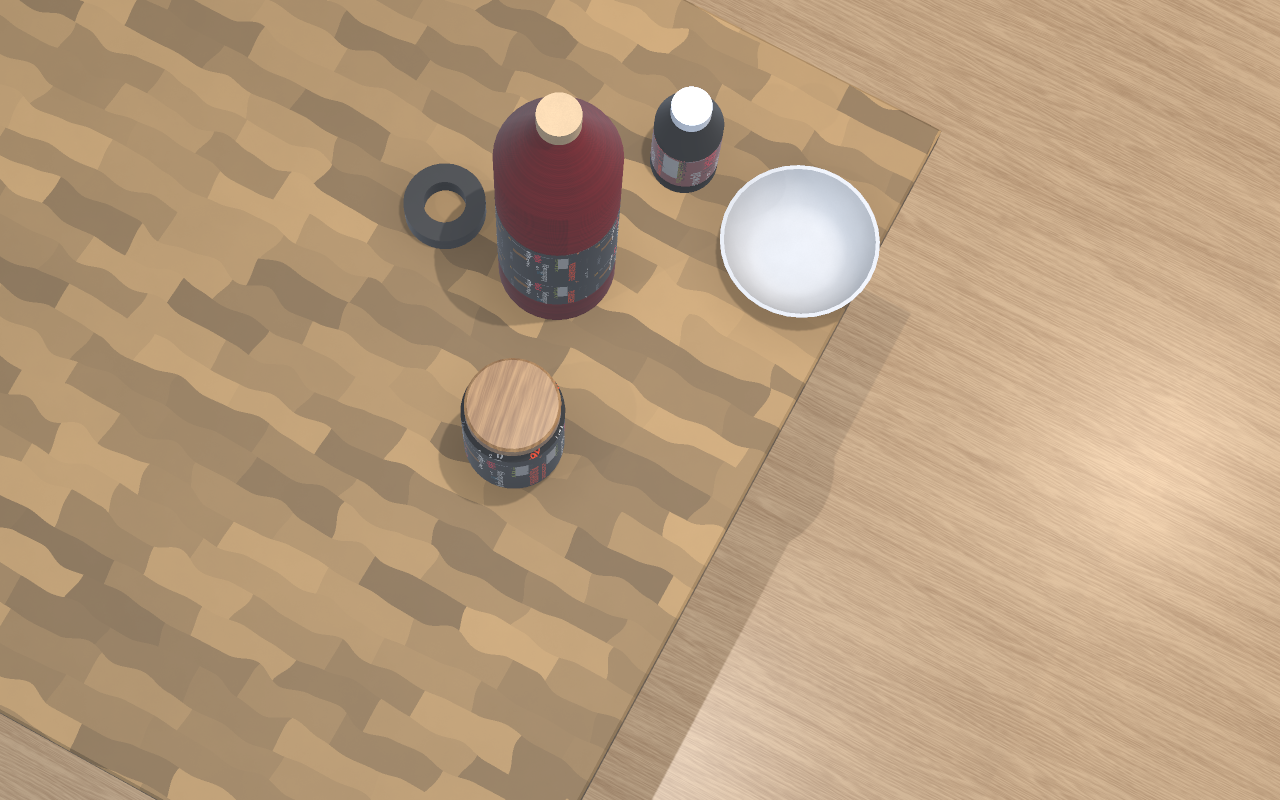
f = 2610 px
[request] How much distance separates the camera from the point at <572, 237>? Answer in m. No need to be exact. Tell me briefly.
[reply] Roughly 1.8 metres.
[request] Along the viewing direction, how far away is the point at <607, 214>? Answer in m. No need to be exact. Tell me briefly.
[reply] The camera is 1.8 metres from the point at <607, 214>.
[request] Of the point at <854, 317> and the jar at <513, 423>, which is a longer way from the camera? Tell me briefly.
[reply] The point at <854, 317> is the more distant one.
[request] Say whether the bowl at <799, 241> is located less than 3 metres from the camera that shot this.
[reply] yes
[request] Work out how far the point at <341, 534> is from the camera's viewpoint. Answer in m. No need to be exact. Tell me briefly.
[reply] Roughly 1.9 metres from the viewpoint.
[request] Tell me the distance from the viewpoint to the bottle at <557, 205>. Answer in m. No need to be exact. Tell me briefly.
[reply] 1.7 metres, roughly.
